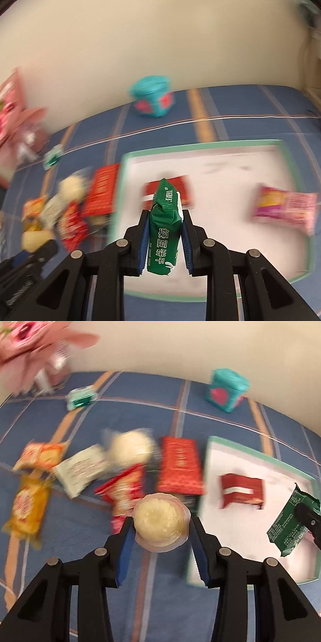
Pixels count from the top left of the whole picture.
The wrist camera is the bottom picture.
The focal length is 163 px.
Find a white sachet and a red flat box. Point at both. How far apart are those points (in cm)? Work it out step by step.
White sachet: pixel (79, 470), depth ≈ 21.5 cm
Red flat box: pixel (179, 464), depth ≈ 22.9 cm
Gap across the image ≈ 14.5 cm
Depth gap = 22.9 - 21.5 = 1.4 cm
Straight-line distance = √(gap across the image² + depth gap²) = √(14.5² + 1.4²) = 14.6 cm
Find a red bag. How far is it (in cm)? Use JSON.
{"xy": [125, 490], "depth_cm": 19.1}
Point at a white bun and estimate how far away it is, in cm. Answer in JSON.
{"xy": [131, 449], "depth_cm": 21.9}
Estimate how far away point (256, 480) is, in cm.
23.4
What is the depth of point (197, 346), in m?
0.33
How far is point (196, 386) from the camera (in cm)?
38.4
